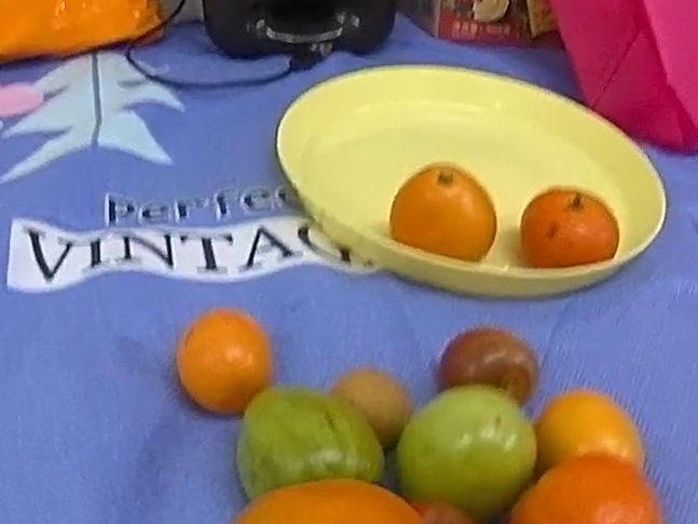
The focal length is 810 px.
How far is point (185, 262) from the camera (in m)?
0.312
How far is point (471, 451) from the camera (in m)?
0.202
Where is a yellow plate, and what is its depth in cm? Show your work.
Pixel: (358, 135)
Edge pixels: (277, 139), (660, 224)
Span in pixels = sqrt((660 - 277)^2 + (224 - 139)^2) = 392 px
Physical span ≈ 18.0 cm
Distance = focal length * physical span / span in pixels = 810 * 18.0 / 392 = 37.2 cm
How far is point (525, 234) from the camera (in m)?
0.321
